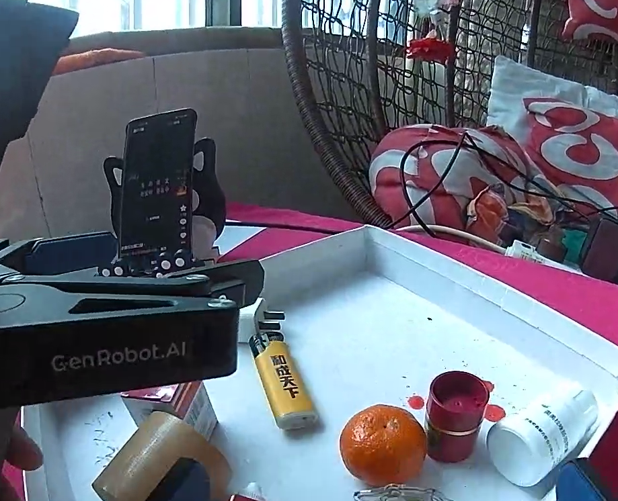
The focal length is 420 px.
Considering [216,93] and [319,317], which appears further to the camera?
[216,93]

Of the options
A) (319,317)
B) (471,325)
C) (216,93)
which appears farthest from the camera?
(216,93)

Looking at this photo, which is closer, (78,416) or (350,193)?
(78,416)

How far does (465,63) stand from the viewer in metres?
0.79

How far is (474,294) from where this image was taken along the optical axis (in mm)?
280

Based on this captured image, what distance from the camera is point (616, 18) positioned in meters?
0.59

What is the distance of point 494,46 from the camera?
793 mm

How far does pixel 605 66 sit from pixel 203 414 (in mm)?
1059

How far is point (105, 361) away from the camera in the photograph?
8.8 centimetres

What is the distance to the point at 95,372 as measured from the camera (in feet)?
0.28

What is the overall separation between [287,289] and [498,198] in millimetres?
282

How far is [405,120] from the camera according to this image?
0.70 metres

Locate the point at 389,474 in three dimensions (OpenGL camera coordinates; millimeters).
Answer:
(34, -99, -162)

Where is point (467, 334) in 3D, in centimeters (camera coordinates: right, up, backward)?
(11.1, -5.8, -27.3)

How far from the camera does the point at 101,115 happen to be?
1.546ft

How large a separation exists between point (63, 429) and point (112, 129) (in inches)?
15.51

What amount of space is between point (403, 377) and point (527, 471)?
0.10 meters

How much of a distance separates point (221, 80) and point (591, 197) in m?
0.66

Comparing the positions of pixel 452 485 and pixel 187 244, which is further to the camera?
pixel 187 244

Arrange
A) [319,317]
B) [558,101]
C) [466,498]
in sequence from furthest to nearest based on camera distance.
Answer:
1. [558,101]
2. [319,317]
3. [466,498]

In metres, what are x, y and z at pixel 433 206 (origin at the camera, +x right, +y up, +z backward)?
(0.135, 0.051, -0.443)

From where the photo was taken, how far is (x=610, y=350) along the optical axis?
19.0 centimetres

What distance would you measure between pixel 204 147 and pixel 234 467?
0.29 metres
